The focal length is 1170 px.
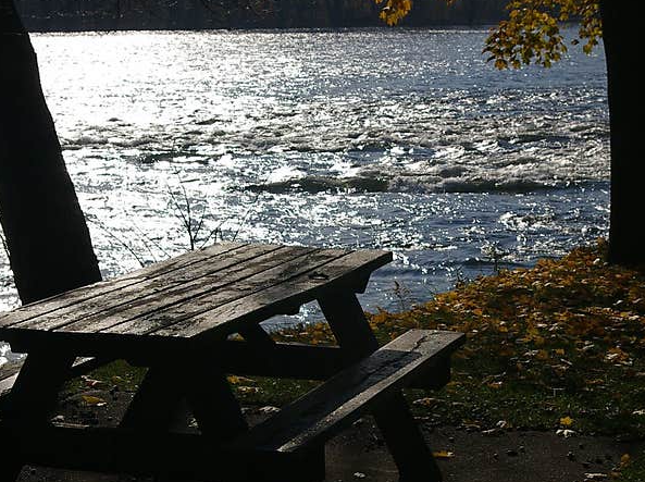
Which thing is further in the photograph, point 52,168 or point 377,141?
point 377,141

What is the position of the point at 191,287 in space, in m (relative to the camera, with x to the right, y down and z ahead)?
(-0.54, 0.19, 4.82)

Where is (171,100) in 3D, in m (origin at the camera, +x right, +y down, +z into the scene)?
(-6.04, -5.60, 46.68)

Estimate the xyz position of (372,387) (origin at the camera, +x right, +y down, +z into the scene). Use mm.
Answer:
(194, 569, 4511)

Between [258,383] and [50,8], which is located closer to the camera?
[258,383]

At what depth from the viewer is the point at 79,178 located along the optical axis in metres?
23.4

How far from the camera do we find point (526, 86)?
48704 millimetres

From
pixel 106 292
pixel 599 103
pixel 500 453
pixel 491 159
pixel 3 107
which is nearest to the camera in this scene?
pixel 106 292

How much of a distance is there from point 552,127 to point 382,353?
2729 centimetres

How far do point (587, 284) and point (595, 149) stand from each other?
16797 mm

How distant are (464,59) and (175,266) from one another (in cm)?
6801

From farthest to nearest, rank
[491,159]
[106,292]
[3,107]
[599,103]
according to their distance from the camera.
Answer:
[599,103] > [491,159] > [3,107] > [106,292]

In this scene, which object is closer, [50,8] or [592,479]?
[592,479]

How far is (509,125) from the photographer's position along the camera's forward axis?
1270 inches

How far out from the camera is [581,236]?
15.5m

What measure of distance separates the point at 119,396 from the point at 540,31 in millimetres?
8231

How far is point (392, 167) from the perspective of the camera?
940 inches

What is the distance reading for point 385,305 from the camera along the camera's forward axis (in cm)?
1138

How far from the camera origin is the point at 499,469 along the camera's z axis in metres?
5.44

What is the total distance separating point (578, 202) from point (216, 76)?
4641cm

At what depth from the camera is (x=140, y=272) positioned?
5240mm

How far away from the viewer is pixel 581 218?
17138 millimetres

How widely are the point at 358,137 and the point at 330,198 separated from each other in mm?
10020
